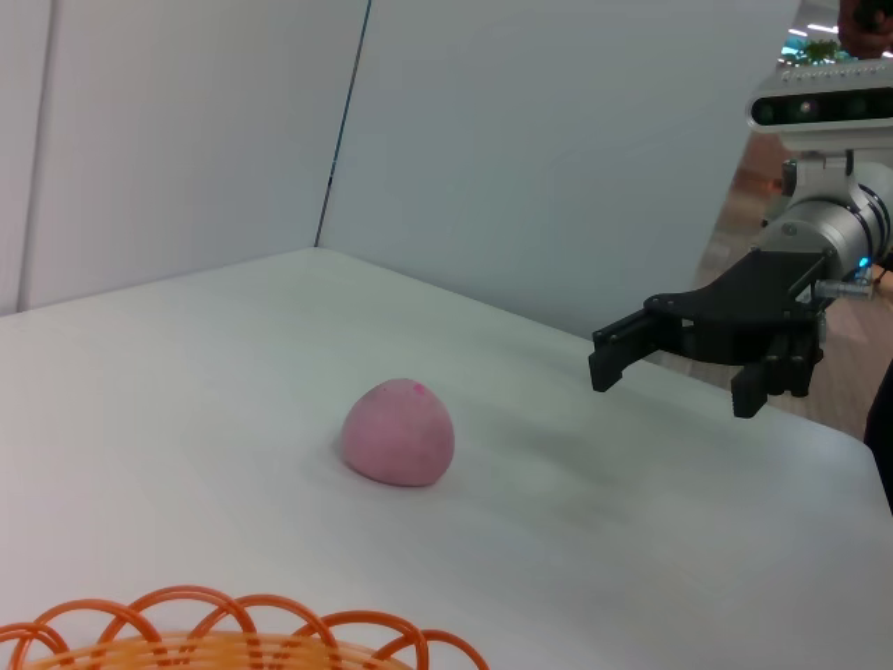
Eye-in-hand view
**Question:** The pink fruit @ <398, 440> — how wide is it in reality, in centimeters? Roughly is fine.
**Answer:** 6

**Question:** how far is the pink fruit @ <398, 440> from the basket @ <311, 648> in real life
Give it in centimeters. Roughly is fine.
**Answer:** 18

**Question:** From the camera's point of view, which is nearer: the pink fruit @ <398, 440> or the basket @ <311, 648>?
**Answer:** basket

